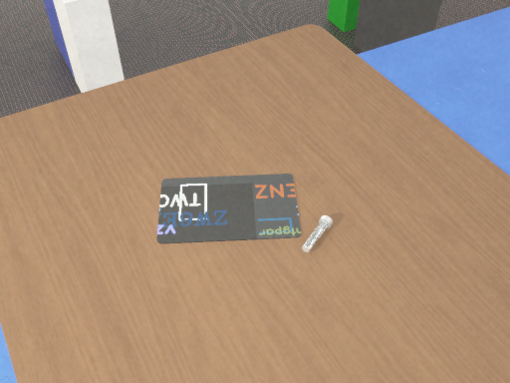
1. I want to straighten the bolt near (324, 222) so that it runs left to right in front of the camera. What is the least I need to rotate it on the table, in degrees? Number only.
57
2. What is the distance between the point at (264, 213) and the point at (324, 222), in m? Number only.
0.04
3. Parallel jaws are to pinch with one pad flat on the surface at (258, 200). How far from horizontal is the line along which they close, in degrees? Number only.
90
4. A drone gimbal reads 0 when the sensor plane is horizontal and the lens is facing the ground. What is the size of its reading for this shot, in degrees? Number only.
44
